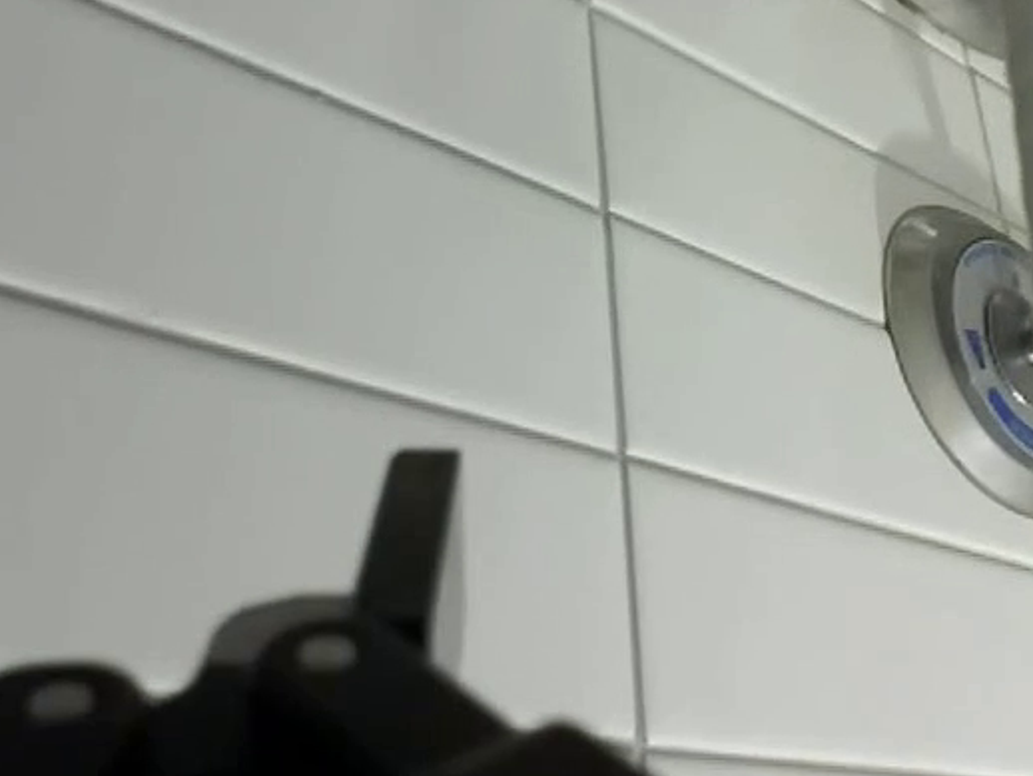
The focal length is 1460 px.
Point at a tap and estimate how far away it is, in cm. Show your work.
Location: (978, 356)
Opposite edges: (944, 207), (994, 502)
Apparent size = √((994 - 944)² + (502 - 207)²) = 299 px
True size ≈ 11.3 cm
Distance from the camera = focal length · true size / apparent size = 1460 · 11.3 / 299 = 55.2 cm
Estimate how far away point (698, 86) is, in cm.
47.2
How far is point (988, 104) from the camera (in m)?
0.61
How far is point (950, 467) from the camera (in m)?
0.49
